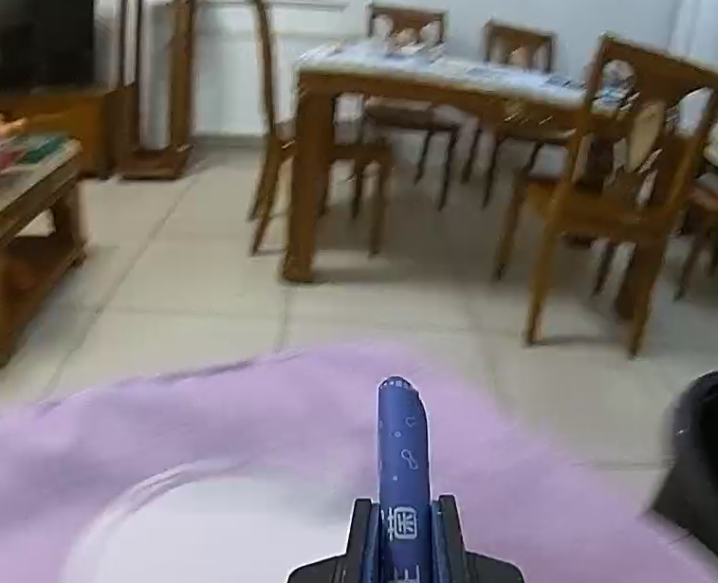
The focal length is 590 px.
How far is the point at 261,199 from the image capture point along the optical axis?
90.89 inches

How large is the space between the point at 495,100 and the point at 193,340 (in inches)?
46.02

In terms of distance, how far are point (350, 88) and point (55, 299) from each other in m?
1.192

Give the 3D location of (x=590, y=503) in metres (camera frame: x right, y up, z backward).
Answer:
(0.120, -0.108, -0.273)

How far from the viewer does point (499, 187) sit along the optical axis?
10.929ft

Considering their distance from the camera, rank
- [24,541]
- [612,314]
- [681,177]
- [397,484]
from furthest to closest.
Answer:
[612,314] > [681,177] > [24,541] > [397,484]

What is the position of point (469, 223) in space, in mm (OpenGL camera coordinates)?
(524, 335, -2791)

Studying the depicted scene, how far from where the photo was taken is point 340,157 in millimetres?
2235

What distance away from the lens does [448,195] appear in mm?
3123

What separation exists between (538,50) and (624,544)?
349.8 cm

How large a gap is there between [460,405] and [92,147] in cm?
307.2

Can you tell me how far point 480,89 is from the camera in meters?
1.720

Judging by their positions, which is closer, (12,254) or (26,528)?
(26,528)

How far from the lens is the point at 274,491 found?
277mm

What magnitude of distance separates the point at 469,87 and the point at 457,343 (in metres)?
0.806

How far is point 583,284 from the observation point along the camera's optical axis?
7.679 ft

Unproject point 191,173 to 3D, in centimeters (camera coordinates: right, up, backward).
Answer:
(-91.7, 65.7, -308.6)

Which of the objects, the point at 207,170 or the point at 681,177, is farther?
the point at 207,170

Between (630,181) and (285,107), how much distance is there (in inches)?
74.62

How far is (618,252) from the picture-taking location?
2487mm

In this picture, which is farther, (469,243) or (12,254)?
(469,243)

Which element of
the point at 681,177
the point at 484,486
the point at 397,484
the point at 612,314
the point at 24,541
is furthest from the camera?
the point at 612,314

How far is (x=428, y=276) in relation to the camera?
2234 millimetres
